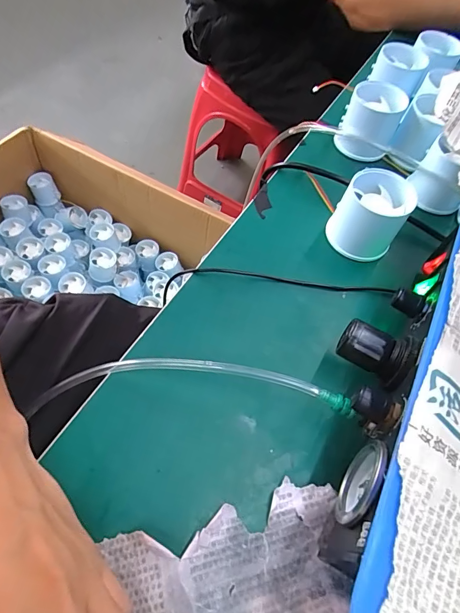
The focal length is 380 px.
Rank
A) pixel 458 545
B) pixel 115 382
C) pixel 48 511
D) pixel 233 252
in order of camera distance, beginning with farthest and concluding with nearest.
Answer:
pixel 233 252, pixel 115 382, pixel 48 511, pixel 458 545

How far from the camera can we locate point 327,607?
193 mm

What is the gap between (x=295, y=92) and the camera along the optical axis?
79.1cm

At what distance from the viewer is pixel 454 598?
132mm

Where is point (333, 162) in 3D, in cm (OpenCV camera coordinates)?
(11.0, -15.2, 40.8)

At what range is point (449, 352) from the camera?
0.173m

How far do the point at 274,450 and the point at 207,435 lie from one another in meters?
0.042

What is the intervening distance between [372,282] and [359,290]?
0.017 meters

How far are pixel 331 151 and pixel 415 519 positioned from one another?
36.3 cm

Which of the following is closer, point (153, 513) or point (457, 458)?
point (457, 458)

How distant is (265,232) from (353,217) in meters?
0.074

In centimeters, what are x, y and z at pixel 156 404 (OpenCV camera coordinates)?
(-4.7, 6.2, 24.5)

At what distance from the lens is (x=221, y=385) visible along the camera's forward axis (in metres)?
0.253

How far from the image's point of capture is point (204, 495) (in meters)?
0.220

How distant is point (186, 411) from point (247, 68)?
854 mm

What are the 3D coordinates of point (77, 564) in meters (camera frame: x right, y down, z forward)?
(-0.067, 0.113, 0.169)

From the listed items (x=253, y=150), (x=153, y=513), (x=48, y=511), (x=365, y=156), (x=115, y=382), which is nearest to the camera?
(x=48, y=511)

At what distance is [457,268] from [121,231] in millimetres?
818

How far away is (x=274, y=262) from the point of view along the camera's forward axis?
32.4cm

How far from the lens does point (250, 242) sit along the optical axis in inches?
12.91

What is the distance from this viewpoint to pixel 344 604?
0.644ft

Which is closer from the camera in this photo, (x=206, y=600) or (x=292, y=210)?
(x=206, y=600)
